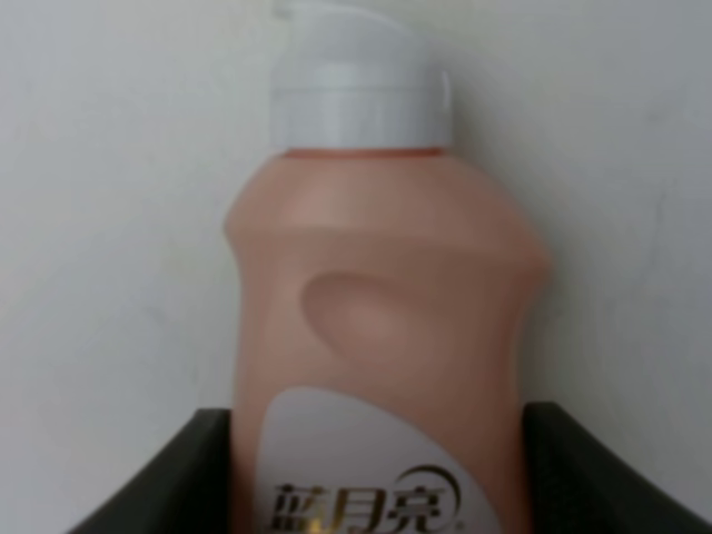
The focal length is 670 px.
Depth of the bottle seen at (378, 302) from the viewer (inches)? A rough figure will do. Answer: It's 4in away.
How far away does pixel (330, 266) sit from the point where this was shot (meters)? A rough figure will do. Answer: Roughly 0.10m.
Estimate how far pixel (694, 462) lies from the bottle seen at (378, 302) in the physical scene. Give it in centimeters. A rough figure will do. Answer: Around 8cm, point to point.
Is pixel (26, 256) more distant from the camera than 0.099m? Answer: Yes
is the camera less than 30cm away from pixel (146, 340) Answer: Yes
